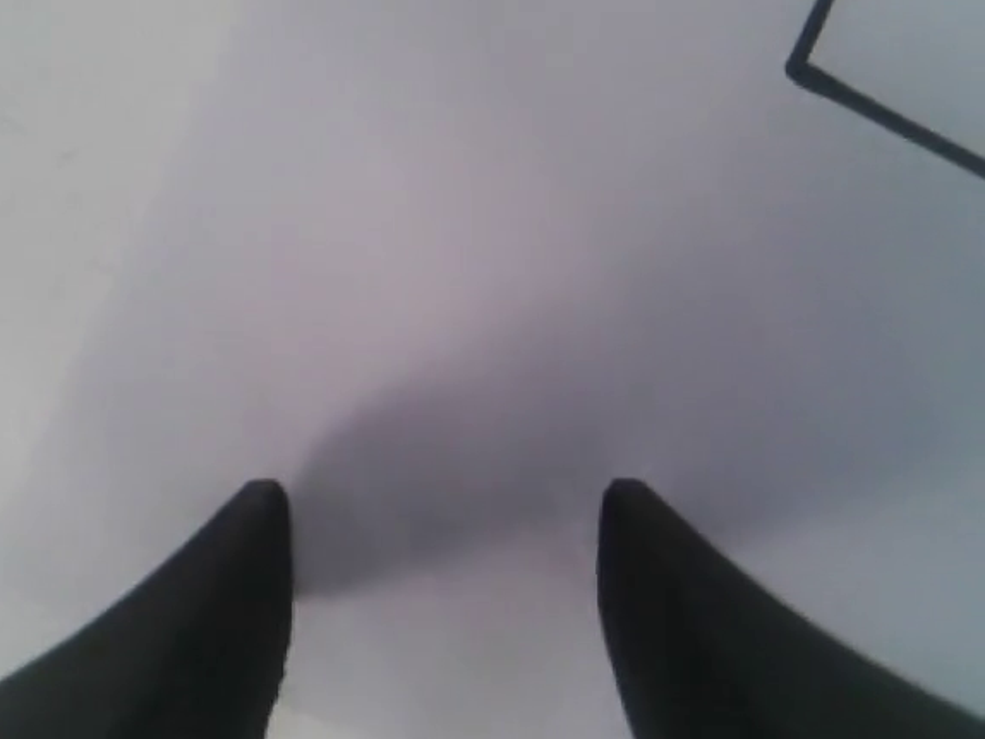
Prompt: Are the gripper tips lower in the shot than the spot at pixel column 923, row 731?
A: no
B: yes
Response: A

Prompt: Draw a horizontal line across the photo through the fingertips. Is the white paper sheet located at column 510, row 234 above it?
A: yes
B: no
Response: A

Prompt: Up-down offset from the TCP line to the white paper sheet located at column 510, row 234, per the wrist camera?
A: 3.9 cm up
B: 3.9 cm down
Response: A

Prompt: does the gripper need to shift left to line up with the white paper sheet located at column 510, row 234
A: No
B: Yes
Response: A

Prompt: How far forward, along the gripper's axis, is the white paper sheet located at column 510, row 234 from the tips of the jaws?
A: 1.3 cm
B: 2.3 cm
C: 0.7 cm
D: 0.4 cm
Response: B

